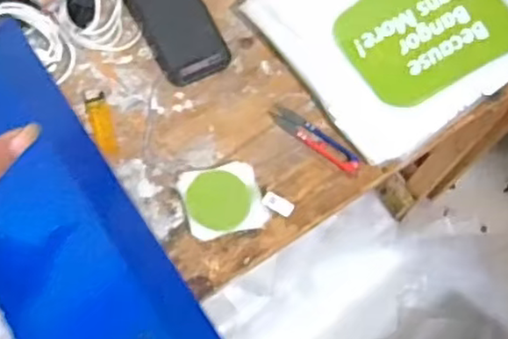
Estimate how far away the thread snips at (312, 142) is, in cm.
77.9
